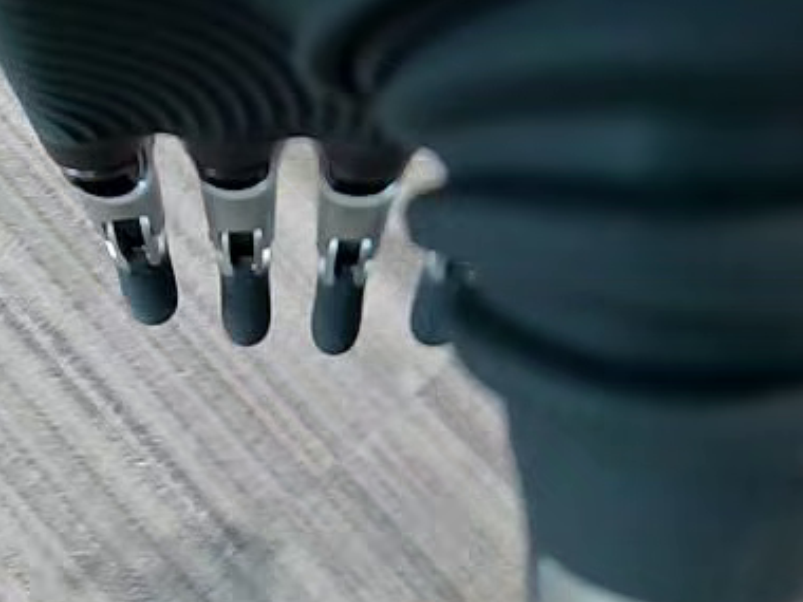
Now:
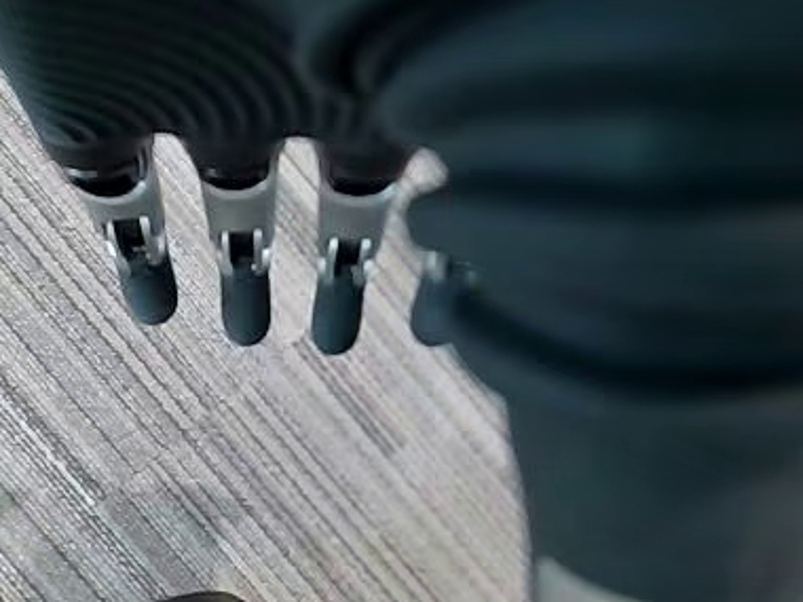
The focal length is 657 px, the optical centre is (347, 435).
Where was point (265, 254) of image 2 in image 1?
on the gripper
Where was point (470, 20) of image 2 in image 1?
on the gripper
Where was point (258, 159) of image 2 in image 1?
on the gripper
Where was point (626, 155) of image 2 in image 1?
on the gripper
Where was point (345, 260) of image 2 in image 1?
on the gripper
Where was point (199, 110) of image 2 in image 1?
on the gripper
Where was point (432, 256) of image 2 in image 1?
on the gripper
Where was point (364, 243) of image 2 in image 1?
on the gripper
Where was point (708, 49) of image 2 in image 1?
on the gripper
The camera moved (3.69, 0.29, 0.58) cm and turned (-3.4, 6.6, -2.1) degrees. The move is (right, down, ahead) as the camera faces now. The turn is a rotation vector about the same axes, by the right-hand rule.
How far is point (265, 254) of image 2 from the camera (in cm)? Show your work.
In image 1: it moves with the camera, so can't triangulate
Estimated depth ~ 18.4 cm
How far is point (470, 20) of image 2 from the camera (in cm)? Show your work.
In image 1: it moves with the camera, so can't triangulate
Estimated depth ~ 5.1 cm
